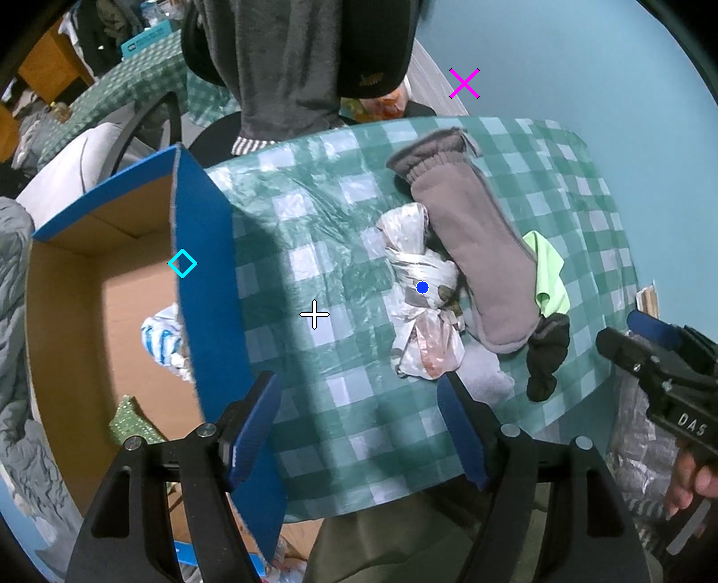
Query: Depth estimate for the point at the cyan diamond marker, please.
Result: 129 millimeters
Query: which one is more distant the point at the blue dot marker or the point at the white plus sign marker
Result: The point at the white plus sign marker
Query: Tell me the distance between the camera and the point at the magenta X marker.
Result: 545 millimeters
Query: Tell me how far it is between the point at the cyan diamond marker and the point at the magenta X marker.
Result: 828 millimeters
